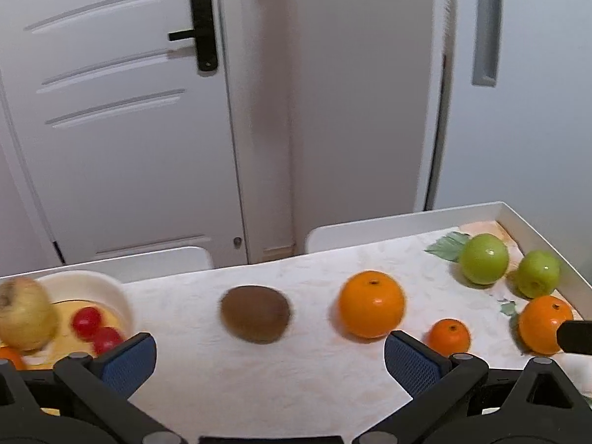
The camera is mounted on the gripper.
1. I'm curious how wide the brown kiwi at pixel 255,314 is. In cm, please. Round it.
6 centimetres or so.
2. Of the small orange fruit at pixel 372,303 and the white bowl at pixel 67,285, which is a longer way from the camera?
The white bowl is more distant.
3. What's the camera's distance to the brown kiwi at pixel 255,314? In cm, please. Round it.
Roughly 31 centimetres from the viewpoint.
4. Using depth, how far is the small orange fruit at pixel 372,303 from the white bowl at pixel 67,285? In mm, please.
Approximately 308 millimetres.
